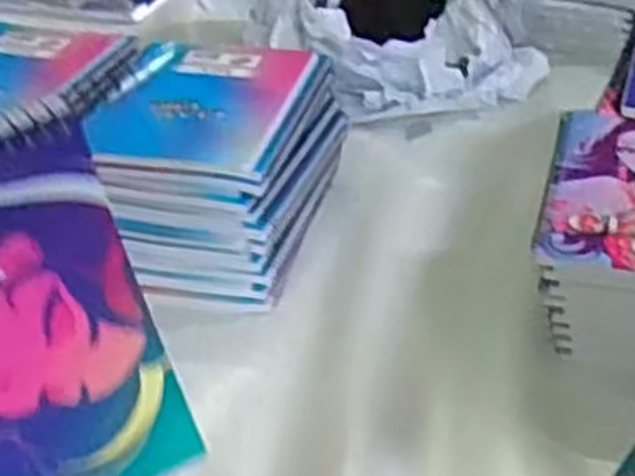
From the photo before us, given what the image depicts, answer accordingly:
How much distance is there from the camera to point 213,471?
58.0 cm

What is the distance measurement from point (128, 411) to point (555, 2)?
2.663 feet

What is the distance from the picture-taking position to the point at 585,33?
3.434ft

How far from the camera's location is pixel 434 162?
893mm

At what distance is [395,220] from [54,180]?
0.509 meters

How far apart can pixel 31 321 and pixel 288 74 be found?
0.487 meters

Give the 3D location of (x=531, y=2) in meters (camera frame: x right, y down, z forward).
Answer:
(0.228, -0.251, 1.038)

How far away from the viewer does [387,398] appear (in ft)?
2.090

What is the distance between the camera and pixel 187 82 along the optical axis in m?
0.797

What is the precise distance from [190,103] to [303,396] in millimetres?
254

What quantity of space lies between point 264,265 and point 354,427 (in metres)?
0.157

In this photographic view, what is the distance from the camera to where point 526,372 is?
644 millimetres

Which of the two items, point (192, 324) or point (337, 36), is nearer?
point (192, 324)

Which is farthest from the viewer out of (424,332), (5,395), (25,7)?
(25,7)

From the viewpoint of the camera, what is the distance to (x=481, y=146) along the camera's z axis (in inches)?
36.21

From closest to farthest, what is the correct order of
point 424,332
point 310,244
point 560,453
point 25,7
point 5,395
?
point 5,395 < point 560,453 < point 424,332 < point 310,244 < point 25,7

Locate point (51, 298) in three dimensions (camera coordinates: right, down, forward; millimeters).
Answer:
(-94, 21, 345)

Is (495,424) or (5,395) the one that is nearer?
(5,395)

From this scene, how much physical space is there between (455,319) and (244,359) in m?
0.156

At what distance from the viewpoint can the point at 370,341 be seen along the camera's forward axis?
27.05 inches

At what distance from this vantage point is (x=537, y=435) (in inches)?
23.54

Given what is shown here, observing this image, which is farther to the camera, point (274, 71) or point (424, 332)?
point (274, 71)

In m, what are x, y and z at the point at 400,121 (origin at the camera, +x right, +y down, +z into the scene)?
(0.082, -0.115, 0.962)
